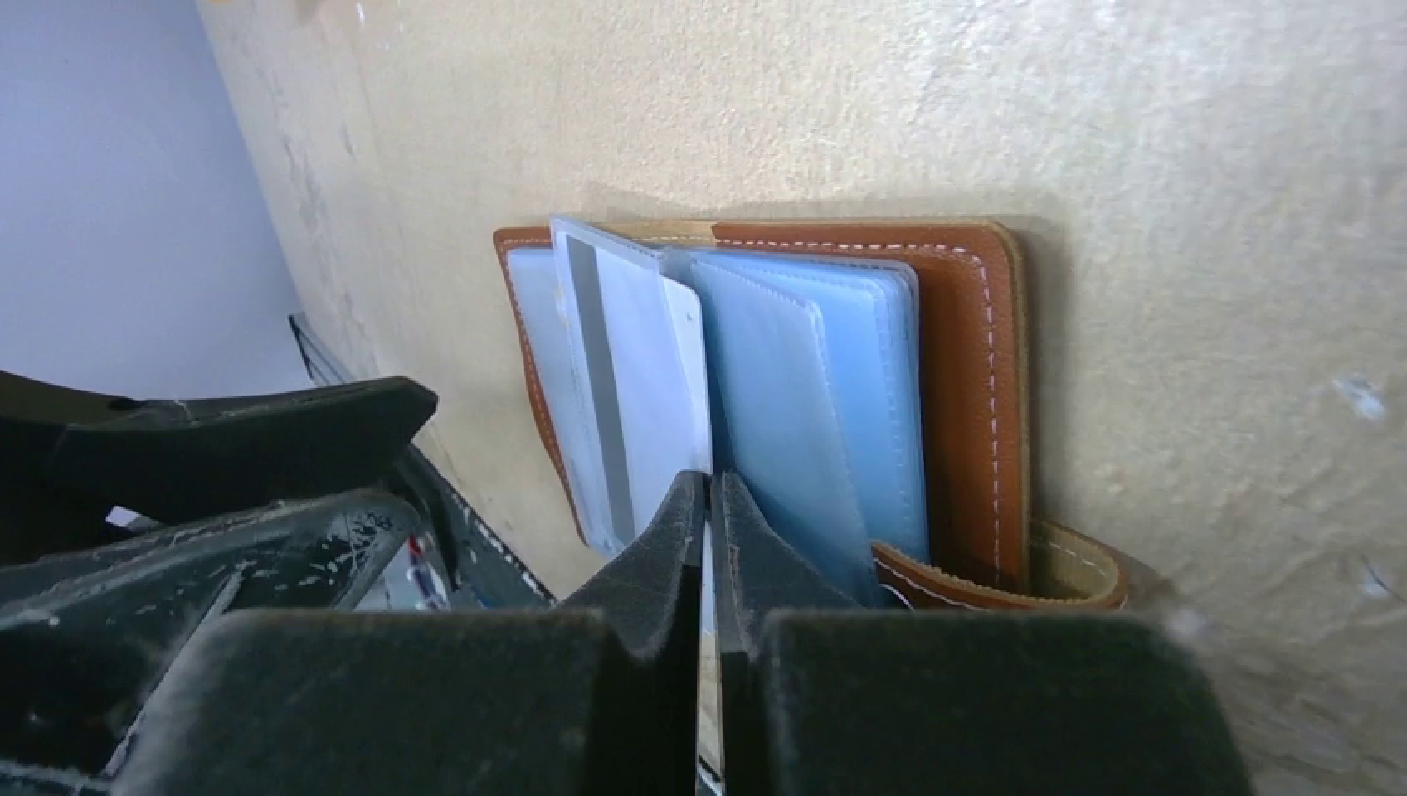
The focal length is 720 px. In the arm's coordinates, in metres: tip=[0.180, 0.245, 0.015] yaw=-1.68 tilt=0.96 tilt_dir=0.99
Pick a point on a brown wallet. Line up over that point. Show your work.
Brown wallet: pixel (1012, 563)
Spot straight below the gripper: (744, 467)
Offset right in the picture ≈ 0.063 m
Offset up in the picture ≈ 0.020 m (measured in the arm's xy plane; from this camera angle, the point appears below the landing spot)
Picture right, in the arm's axes = (cos(yaw), sin(yaw)) = (cos(-1.68), sin(-1.68)) = (-0.109, -0.994)
Picture up, in the arm's axes = (-sin(yaw), cos(yaw)) = (0.994, -0.109)
Move = offset right · picture right + offset up · picture up = 0.063 · (-0.109, -0.994) + 0.020 · (0.994, -0.109) = (0.013, -0.065) m
Goal = tip + move = (0.180, 0.245) + (0.013, -0.065) = (0.193, 0.180) m
Distance to move = √(0.013² + (-0.065)²) = 0.066 m
Lined up to begin with (within 0.02 m)? 0.066 ≥ 0.02, so no
